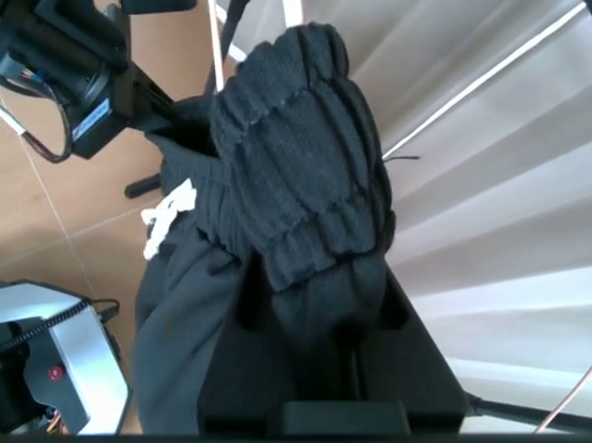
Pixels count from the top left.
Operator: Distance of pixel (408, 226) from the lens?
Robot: 43.2 inches
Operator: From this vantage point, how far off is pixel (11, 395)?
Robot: 32.7 inches
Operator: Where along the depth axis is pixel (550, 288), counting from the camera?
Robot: 32.6 inches
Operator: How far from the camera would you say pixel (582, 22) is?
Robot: 23.3 inches
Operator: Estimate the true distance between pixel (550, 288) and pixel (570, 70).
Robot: 16.8 inches
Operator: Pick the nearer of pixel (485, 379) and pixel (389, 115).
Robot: Pixel (389, 115)
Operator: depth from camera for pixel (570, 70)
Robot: 24.9 inches
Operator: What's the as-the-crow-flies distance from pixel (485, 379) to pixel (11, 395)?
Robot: 47.1 inches
